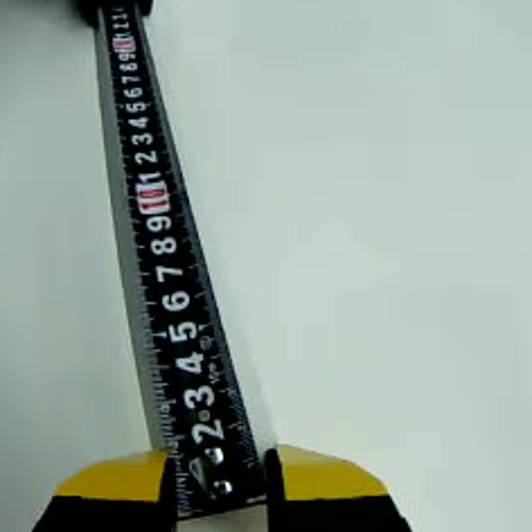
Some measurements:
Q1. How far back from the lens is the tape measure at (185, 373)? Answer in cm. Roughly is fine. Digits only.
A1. 13

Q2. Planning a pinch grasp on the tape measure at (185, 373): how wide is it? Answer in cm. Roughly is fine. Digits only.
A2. 3

